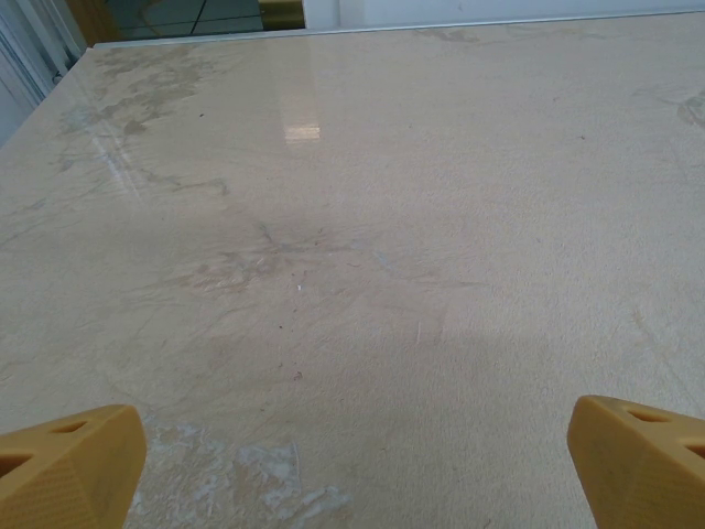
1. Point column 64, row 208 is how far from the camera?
25.0 cm.
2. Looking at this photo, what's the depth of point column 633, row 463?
7.4 cm.
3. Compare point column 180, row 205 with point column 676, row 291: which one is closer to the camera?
Point column 676, row 291.
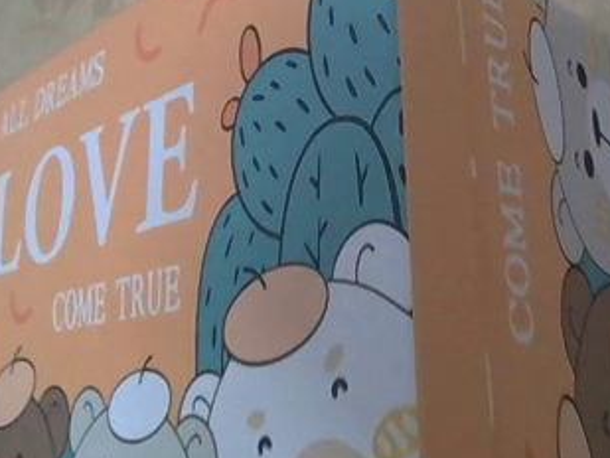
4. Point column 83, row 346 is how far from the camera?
15.0 cm.
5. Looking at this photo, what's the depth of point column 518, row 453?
10.3 cm.
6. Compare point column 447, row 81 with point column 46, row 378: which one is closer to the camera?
Point column 447, row 81.
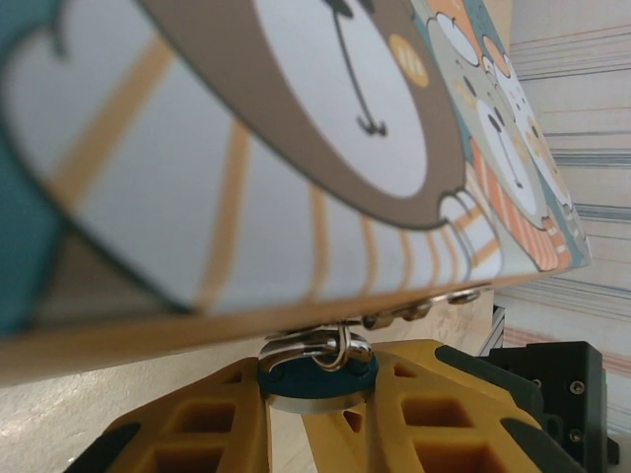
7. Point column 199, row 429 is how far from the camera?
7.3 cm.
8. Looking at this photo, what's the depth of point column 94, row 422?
13.7 cm.
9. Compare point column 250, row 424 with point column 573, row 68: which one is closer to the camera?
Point column 250, row 424.
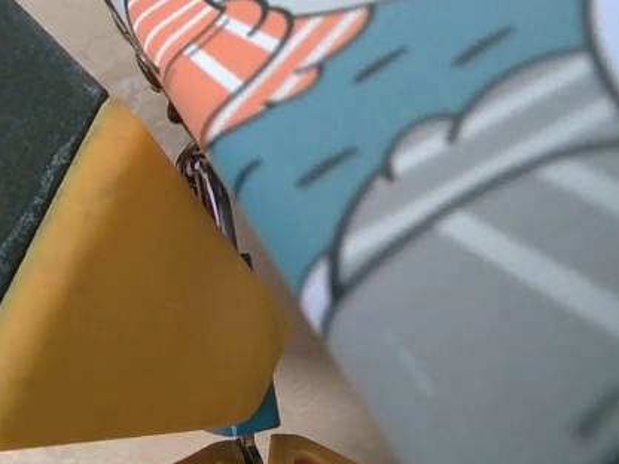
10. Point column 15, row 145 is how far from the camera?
5.3 cm.
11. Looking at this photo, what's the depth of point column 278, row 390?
12.8 cm.
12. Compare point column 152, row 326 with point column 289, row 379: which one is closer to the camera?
Point column 152, row 326.
